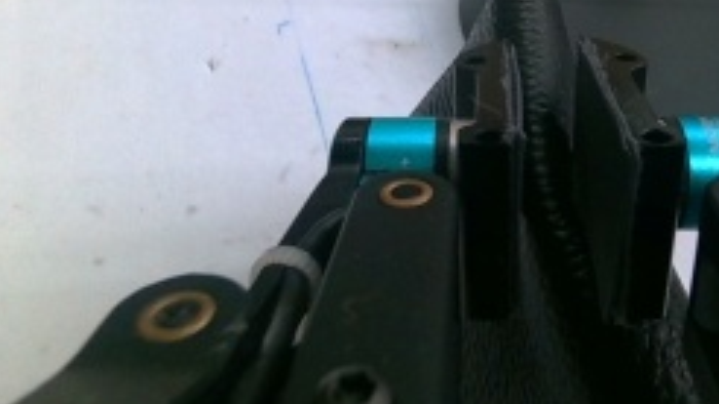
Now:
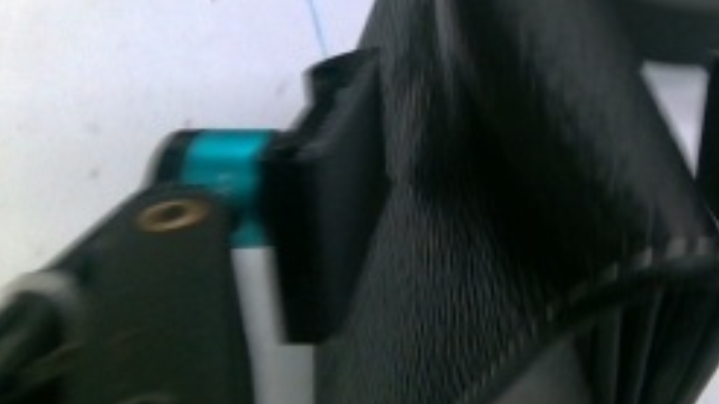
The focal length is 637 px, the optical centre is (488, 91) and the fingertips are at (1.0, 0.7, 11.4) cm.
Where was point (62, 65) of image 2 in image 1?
[58, 136]
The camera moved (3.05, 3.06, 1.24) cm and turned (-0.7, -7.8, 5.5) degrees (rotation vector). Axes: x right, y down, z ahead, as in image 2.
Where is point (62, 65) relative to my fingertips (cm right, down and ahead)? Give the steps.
In image 1: (58, 136)
Lens distortion: small
Corrected for the turn = (58, 136) rotated by (0.7, 7.8, -5.5) degrees = (180, 159)
Disparity in x = 180 - 62 = 118 px
Pixels from centre = 180 - 488 = -308 px
Depth = (focal length · move right - pixels from centre · move ahead) / disparity = (637 · 3.05 - (-308) · 1.24) / 118 = (1942.85 - (-381.92)) / 118 = 2324.77 / 118 = 19.7 cm
Right of the camera = (x - centre x) · depth / focal length = (62 - 488) · 19.7 / 637 = -13.2 cm
Down from the camera = (y - centre y) · depth / focal length = (65 - 91) · 19.7 / 637 = -0.8 cm
Offset = (right, down, depth) - fingertips = (-13.2, -0.8, 19.7) - (1.0, 0.7, 11.4) = (-14.2, -1.5, 8.3) cm
If I closed now, would that point be between the fingertips? no
